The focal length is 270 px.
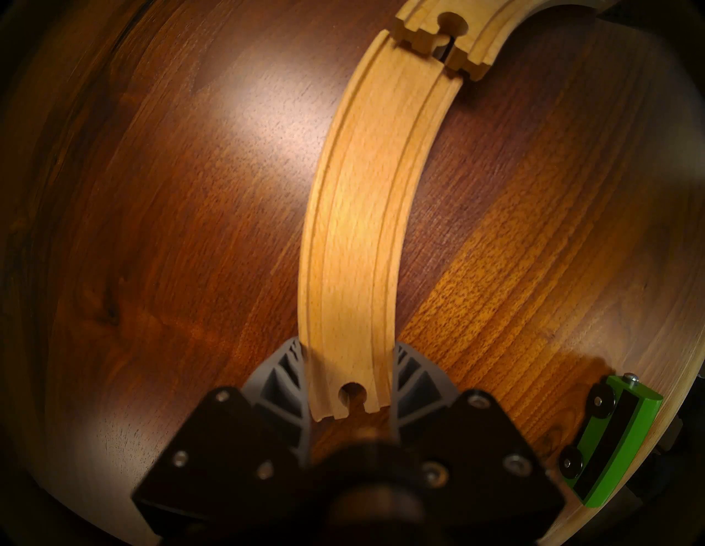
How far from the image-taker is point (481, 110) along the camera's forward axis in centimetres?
10.9

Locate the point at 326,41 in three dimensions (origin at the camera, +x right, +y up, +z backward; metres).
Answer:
(-0.011, 0.104, -0.105)

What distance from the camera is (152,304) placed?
120mm

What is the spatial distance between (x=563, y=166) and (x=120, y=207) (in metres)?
0.215

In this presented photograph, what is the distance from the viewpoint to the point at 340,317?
0.360ft

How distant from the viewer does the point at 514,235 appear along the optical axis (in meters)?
0.116

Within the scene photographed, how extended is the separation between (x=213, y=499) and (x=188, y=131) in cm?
13.6

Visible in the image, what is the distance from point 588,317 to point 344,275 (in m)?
0.128

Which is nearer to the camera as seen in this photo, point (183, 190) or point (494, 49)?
point (494, 49)

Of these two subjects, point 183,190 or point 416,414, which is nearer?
point 416,414

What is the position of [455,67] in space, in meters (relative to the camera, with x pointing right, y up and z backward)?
(0.042, 0.083, -0.096)

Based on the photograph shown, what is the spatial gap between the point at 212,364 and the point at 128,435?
86 mm

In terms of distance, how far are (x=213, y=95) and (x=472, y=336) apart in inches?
6.41

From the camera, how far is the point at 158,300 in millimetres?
120

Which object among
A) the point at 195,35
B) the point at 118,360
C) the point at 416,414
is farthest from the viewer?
the point at 118,360

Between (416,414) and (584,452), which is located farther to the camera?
(584,452)

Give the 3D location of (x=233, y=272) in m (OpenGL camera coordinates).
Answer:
(-0.053, 0.001, -0.118)

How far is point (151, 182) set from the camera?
0.370 feet

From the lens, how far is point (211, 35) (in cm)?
10.3

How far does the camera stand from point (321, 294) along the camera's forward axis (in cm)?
10.9

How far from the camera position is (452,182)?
11.3cm

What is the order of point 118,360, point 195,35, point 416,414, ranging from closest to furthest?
point 416,414 < point 195,35 < point 118,360

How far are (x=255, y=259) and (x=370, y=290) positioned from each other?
5.3 cm
